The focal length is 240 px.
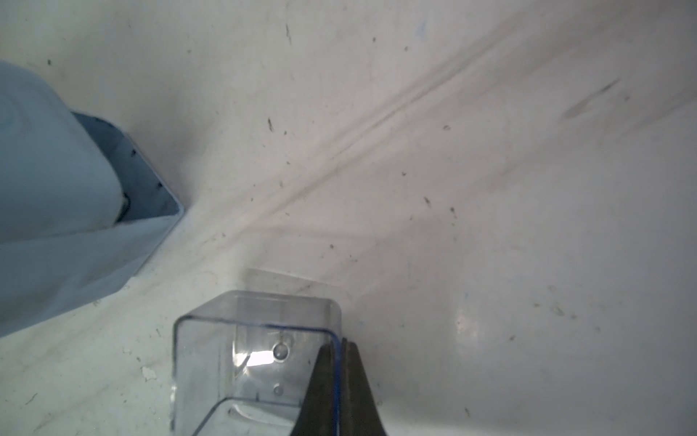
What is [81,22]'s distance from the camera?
0.111 meters

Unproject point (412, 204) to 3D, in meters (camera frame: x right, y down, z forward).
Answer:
(0.028, -0.005, 0.090)

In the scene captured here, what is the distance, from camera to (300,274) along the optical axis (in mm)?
102

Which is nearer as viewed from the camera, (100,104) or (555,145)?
(555,145)

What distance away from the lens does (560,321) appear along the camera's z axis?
0.084m

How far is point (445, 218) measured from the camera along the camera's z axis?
3.49 inches

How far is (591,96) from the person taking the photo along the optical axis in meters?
0.077

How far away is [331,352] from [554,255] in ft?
0.270

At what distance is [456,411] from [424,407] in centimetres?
1.2

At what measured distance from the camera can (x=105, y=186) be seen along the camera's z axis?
72 mm

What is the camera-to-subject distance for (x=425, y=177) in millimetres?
89

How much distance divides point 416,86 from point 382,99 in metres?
0.012

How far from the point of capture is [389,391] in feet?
0.327

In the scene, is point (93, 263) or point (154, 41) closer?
point (93, 263)

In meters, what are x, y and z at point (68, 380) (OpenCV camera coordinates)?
(-0.148, 0.083, 0.133)

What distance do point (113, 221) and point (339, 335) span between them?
0.281ft
